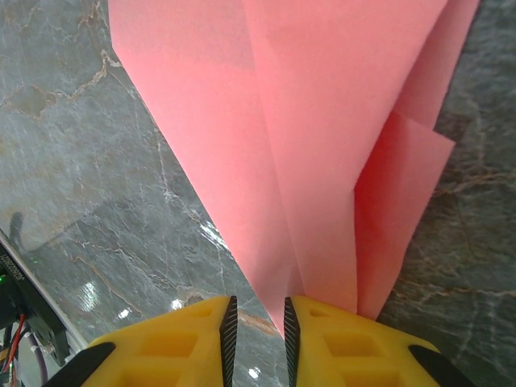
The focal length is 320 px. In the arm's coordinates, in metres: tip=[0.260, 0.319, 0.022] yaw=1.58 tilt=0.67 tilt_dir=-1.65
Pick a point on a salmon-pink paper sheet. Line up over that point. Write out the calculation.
Salmon-pink paper sheet: pixel (294, 108)
Spot straight below the gripper: (273, 299)
Offset right in the picture ≈ 0.007 m
Offset up in the picture ≈ 0.058 m
Picture right, in the arm's axes = (cos(yaw), sin(yaw)) = (cos(1.58), sin(1.58)) = (-0.009, 1.000)
Picture up, in the arm's axes = (-sin(yaw), cos(yaw)) = (-1.000, -0.009)
Move = offset right × picture right + offset up × picture up = 0.007 × (-0.009, 1.000) + 0.058 × (-1.000, -0.009) = (-0.058, 0.006) m
Goal = tip + move = (0.260, 0.319) + (-0.058, 0.006) = (0.202, 0.325) m
Length of the move = √((-0.058)² + 0.006²) = 0.058 m
Lined up before the move (within 0.02 m)? 0.058 ≥ 0.02, so no
